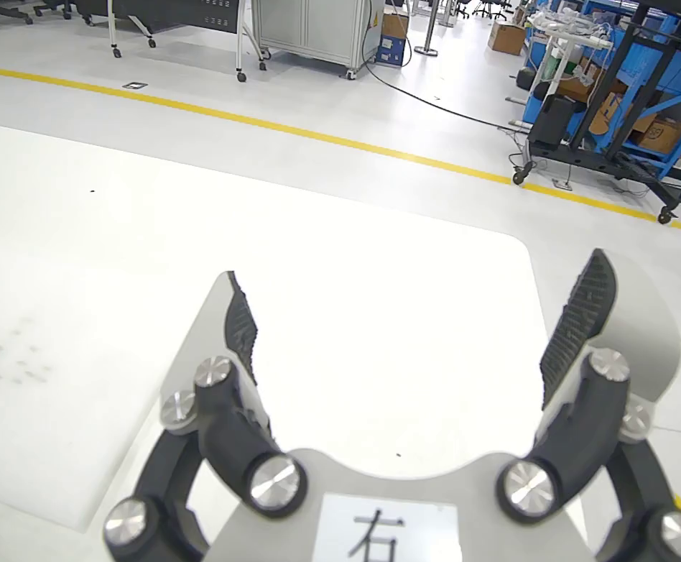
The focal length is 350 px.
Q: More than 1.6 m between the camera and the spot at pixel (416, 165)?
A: Yes
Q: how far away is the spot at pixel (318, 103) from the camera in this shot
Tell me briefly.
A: The spot at pixel (318, 103) is at a depth of 2.52 m.
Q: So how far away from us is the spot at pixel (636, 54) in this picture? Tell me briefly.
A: Measured from the camera, the spot at pixel (636, 54) is 1.88 m away.
